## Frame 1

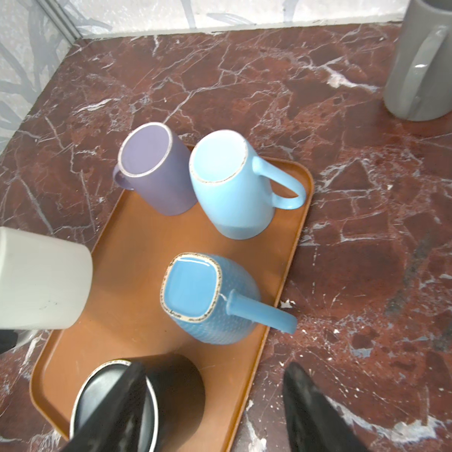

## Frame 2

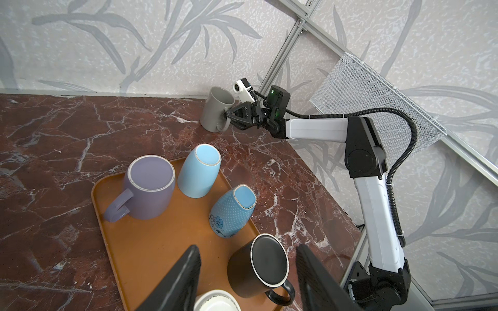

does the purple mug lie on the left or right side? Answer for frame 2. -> Left
